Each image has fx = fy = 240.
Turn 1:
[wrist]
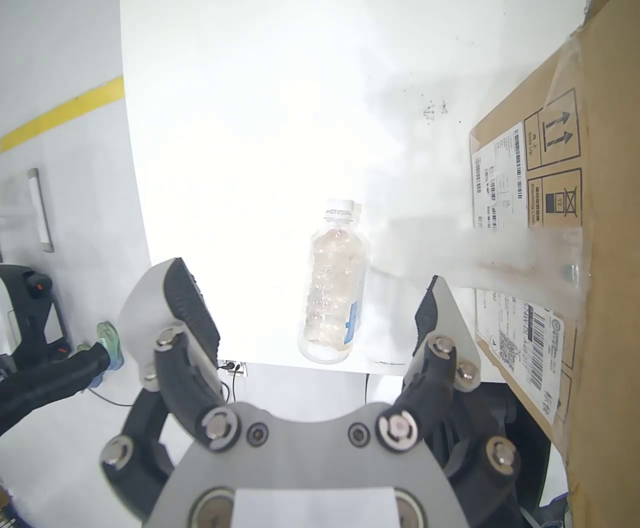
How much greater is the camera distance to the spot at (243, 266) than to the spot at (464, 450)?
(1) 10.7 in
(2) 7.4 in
(1) 10.7 in
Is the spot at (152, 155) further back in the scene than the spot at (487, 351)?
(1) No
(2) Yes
(2) Yes
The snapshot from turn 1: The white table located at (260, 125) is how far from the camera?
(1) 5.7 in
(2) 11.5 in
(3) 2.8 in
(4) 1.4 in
(2) 11.5 in
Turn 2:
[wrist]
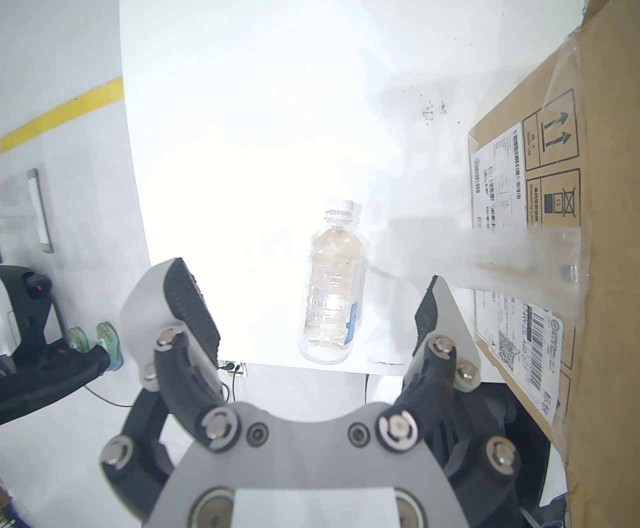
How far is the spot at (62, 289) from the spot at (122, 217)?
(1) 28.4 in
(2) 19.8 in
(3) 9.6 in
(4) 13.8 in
(1) 28.4 in
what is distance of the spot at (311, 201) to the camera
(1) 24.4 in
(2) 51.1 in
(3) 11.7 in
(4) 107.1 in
(3) 11.7 in
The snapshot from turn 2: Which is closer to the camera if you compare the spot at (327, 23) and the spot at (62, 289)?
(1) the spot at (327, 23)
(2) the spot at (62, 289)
(1) the spot at (327, 23)
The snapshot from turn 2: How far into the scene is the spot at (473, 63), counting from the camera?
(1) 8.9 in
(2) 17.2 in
(1) 8.9 in
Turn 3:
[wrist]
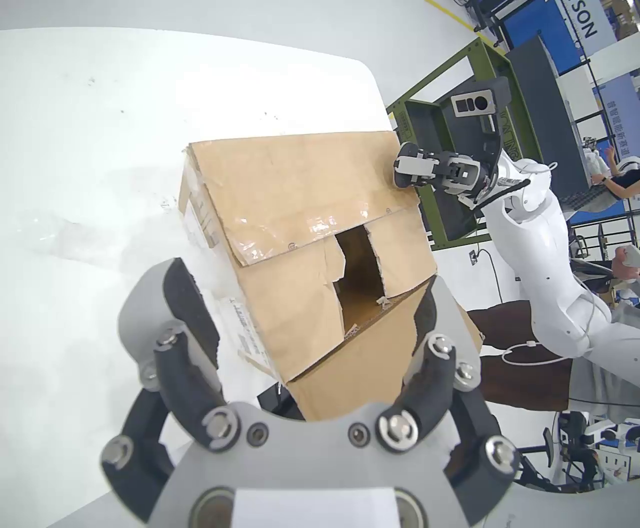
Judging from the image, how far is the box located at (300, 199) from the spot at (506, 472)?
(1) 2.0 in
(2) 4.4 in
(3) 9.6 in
(3) 9.6 in
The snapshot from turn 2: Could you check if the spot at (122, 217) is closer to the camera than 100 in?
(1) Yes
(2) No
(1) Yes
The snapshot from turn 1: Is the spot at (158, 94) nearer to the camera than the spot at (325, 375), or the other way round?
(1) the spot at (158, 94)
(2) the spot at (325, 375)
(1) the spot at (158, 94)
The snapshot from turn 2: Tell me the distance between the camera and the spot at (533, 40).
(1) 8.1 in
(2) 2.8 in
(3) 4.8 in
(1) 8.1 in
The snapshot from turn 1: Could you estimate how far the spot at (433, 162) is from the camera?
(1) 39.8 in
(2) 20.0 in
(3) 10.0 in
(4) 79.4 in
(3) 10.0 in
